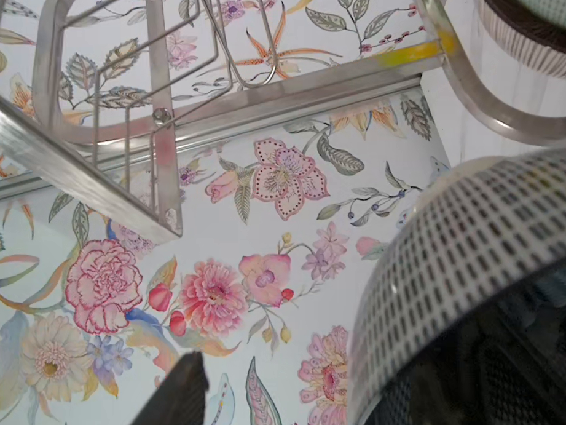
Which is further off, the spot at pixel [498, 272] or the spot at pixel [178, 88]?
the spot at pixel [178, 88]
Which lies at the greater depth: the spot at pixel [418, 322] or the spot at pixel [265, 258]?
the spot at pixel [265, 258]
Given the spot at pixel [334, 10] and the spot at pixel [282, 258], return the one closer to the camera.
the spot at pixel [334, 10]
